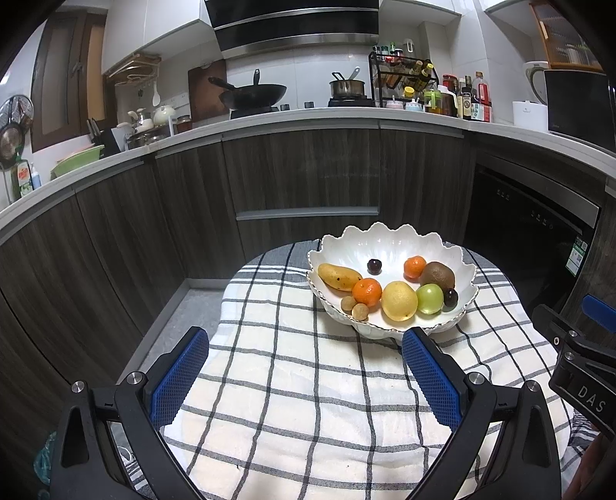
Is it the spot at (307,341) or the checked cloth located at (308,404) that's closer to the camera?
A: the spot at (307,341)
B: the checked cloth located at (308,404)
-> B: the checked cloth located at (308,404)
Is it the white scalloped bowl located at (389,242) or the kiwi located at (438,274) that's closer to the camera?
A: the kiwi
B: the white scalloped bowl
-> A: the kiwi
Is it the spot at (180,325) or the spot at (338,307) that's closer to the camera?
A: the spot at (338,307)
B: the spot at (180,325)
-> A: the spot at (338,307)
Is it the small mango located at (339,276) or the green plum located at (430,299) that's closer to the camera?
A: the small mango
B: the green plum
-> B: the green plum
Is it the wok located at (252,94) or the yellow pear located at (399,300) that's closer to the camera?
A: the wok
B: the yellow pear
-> B: the yellow pear
